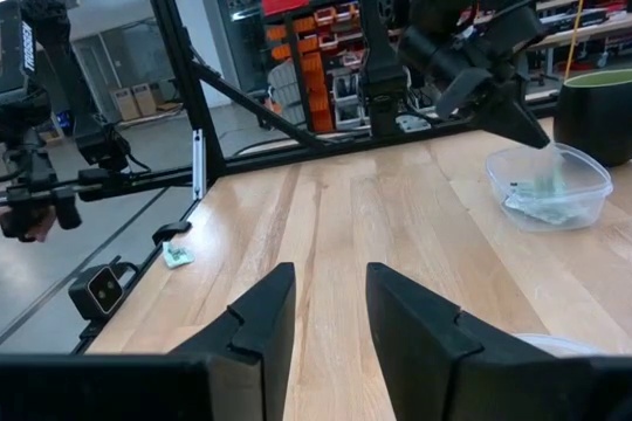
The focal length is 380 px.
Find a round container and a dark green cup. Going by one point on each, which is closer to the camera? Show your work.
Round container: pixel (564, 208), depth ≈ 37.5 cm
Dark green cup: pixel (609, 122), depth ≈ 43.6 cm
Depths: 37.5 < 43.6
Answer: round container
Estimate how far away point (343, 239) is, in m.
0.463
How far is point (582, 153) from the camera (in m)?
0.449
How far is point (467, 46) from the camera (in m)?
0.393
